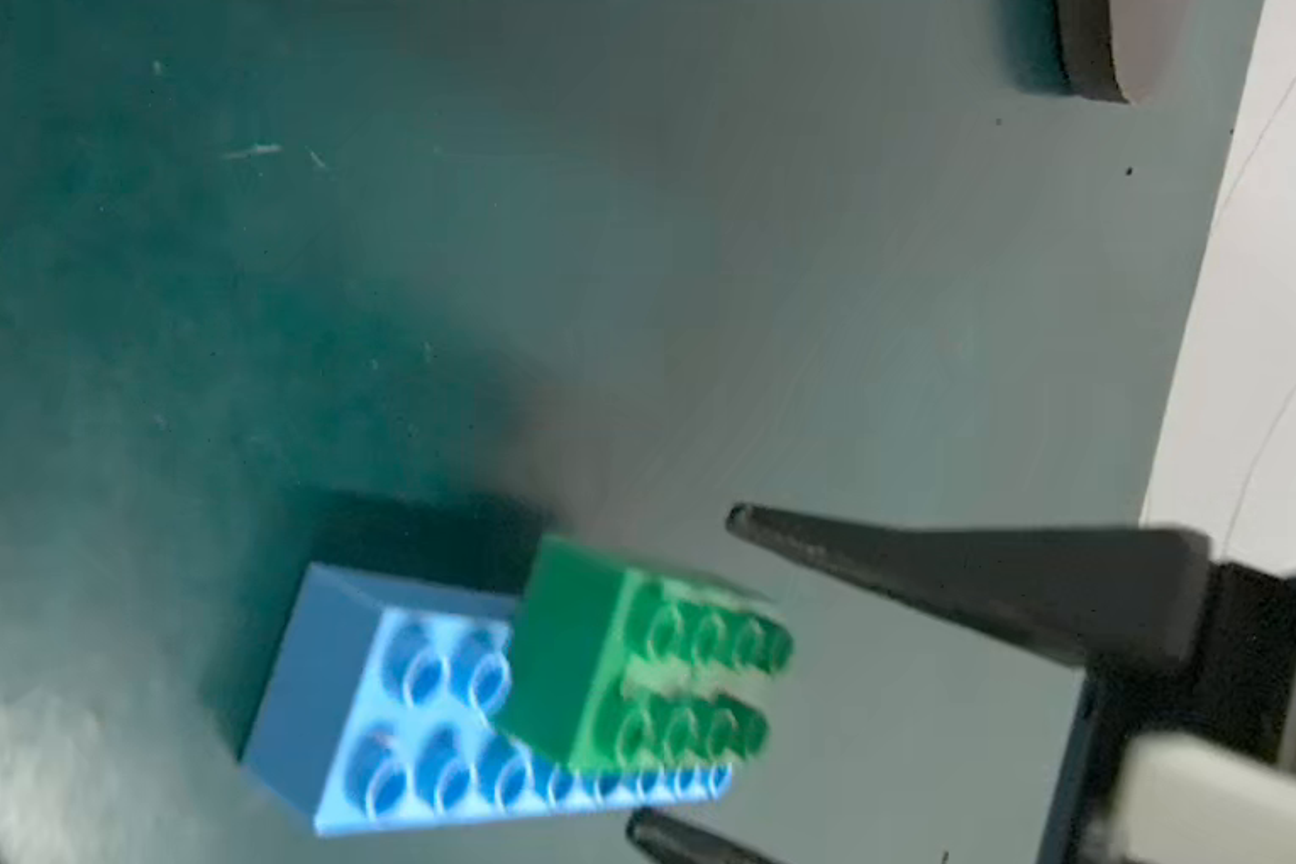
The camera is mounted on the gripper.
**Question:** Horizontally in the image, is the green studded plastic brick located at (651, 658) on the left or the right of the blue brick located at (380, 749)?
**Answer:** Right.

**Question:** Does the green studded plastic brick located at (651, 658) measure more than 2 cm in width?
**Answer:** Yes.

